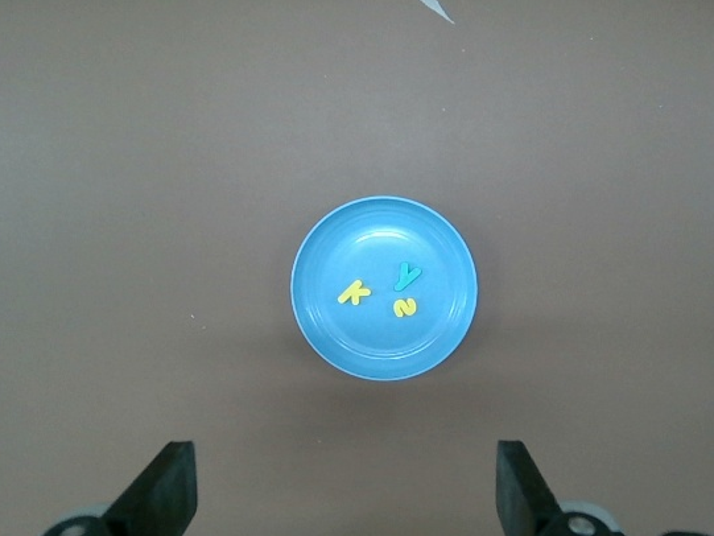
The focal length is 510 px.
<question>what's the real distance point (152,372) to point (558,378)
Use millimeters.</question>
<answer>~460 millimeters</answer>
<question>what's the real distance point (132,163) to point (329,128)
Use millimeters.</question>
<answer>~221 millimeters</answer>
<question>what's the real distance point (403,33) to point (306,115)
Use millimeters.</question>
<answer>~135 millimeters</answer>
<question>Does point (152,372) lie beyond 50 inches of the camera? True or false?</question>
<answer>False</answer>
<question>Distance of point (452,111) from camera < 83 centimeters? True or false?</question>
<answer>True</answer>
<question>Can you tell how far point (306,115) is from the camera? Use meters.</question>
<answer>~0.554 meters</answer>
